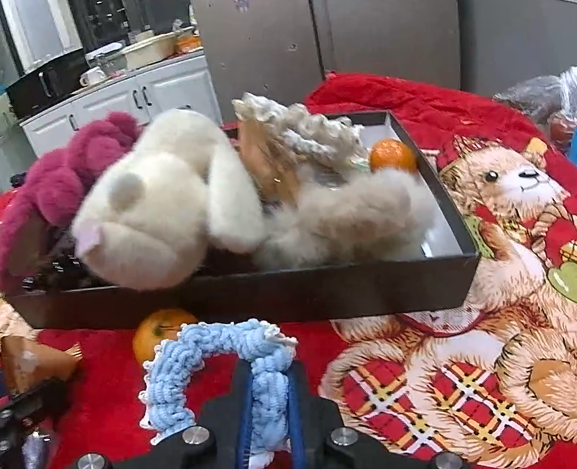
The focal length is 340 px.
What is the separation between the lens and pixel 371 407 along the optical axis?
0.134m

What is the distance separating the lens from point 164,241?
13.4 cm

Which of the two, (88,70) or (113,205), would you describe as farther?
(88,70)

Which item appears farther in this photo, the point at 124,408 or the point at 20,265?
the point at 20,265

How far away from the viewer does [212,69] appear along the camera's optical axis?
1084 millimetres

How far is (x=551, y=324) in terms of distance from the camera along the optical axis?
0.147m

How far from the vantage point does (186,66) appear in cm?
143.8

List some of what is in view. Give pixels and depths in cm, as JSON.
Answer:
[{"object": "blue scrunchie", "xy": [219, 351], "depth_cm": 12.4}]

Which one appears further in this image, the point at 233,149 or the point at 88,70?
the point at 88,70

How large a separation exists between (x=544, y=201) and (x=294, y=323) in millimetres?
207

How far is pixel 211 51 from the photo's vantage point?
1041mm

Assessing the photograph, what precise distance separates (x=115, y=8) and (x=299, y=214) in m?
2.304

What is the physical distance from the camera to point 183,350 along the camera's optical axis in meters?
0.122

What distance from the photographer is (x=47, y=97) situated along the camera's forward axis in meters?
1.451

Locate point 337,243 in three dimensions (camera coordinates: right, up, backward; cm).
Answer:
(2.2, -0.4, -15.6)

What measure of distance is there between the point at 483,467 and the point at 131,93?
184.5 centimetres

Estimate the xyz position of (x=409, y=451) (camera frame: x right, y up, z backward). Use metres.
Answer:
(0.052, -0.088, -0.114)

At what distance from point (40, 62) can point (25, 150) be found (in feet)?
2.064
